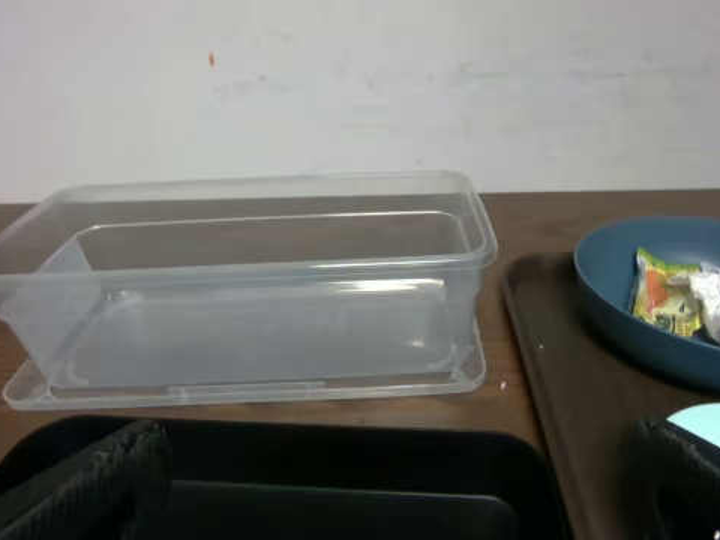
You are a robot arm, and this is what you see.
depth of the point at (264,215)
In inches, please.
Approx. 15.5 in

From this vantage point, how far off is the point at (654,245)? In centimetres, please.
Approx. 41.2 cm

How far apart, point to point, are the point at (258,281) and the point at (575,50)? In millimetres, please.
Approx. 442 mm

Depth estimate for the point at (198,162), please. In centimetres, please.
Approx. 59.6 cm

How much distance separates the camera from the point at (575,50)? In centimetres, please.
Approx. 50.9 cm

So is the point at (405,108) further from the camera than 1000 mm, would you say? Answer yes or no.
No

